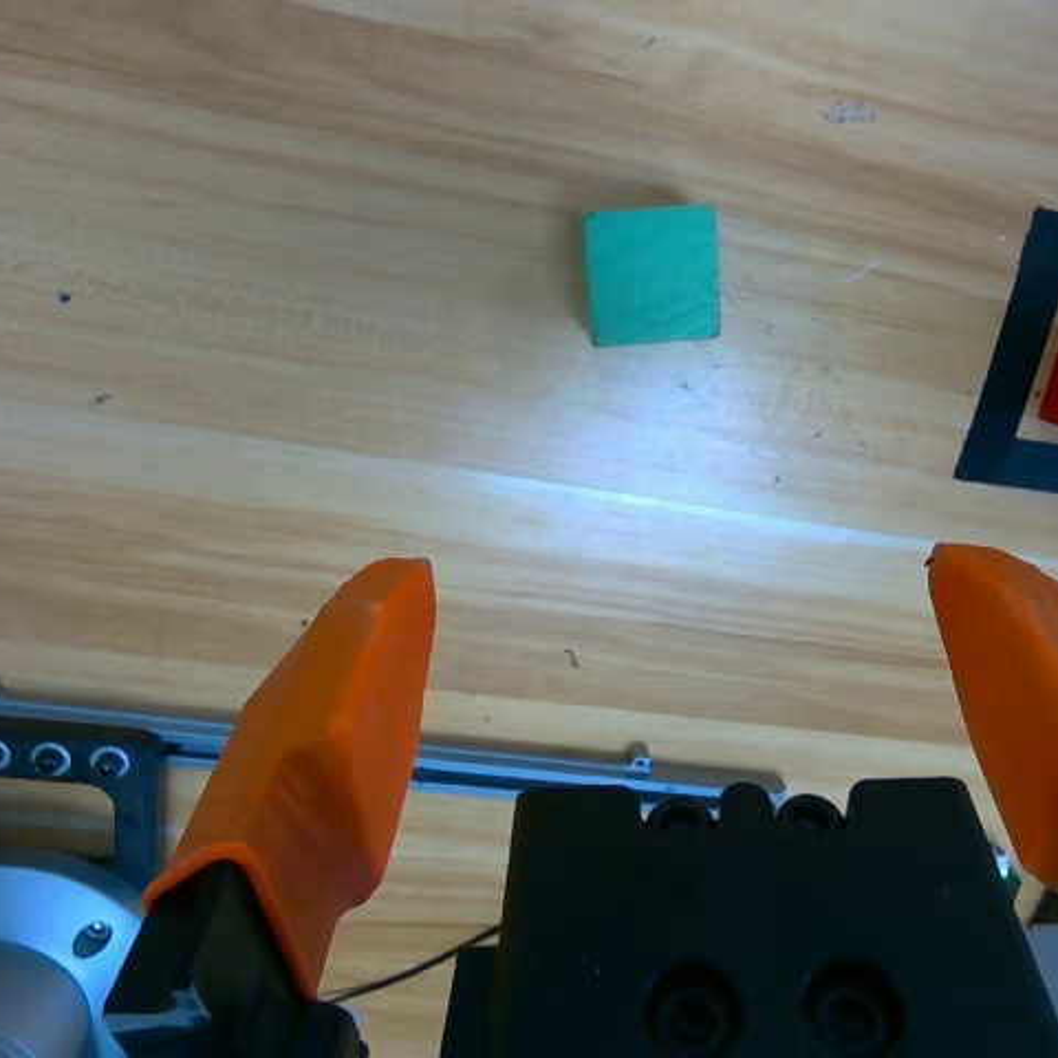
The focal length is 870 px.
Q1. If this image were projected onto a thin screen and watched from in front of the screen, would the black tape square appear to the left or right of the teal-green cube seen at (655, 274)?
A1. right

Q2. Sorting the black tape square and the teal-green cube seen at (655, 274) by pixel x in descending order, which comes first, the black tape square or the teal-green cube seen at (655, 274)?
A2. the black tape square

